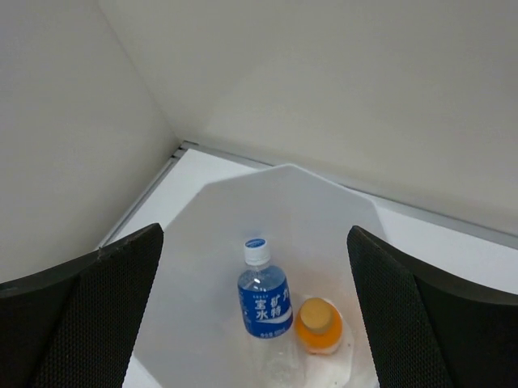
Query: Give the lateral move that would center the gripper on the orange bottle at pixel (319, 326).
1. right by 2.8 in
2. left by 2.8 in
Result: 1.
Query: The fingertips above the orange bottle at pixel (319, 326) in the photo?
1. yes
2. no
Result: 1.
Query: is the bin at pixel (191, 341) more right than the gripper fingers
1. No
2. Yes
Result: 1.
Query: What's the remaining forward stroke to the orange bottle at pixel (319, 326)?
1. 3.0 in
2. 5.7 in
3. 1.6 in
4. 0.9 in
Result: 3.
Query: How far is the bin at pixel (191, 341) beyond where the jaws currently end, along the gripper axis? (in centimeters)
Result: 0.8 cm
